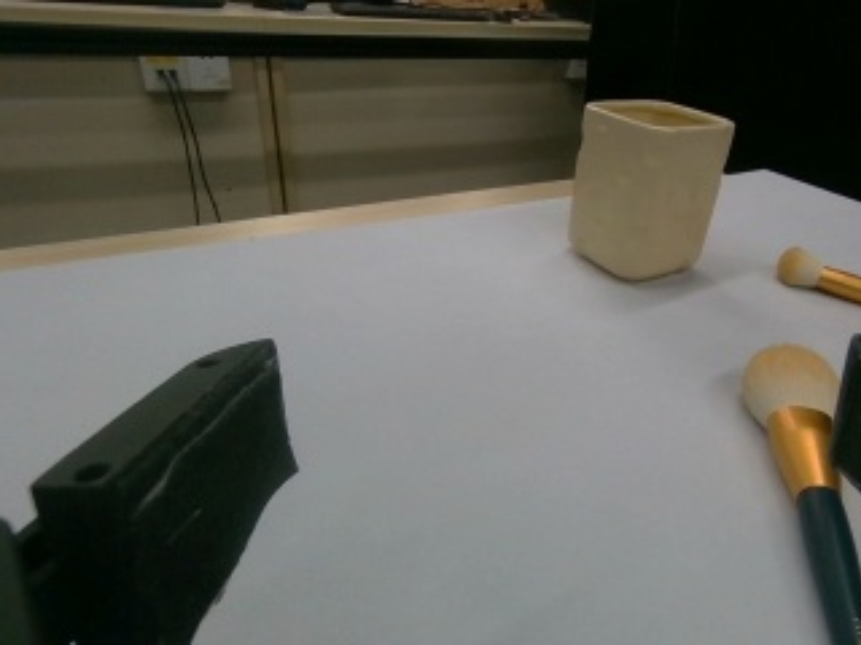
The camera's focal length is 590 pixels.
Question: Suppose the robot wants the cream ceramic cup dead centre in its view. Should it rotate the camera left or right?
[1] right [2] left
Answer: 1

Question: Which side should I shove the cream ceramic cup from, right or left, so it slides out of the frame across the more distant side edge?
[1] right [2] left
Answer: 1

